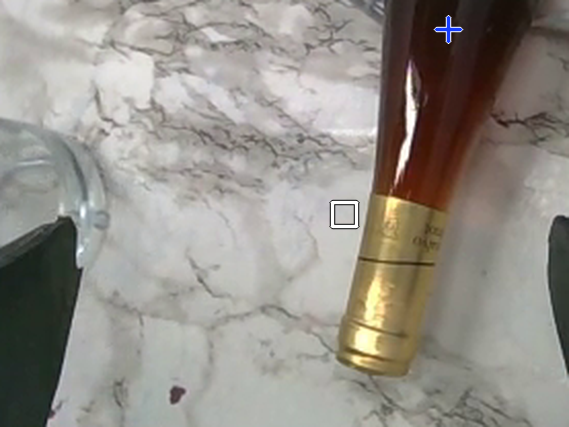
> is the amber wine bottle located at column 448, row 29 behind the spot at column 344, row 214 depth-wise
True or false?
False
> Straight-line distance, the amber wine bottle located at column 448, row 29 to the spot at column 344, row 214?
~10.6 centimeters
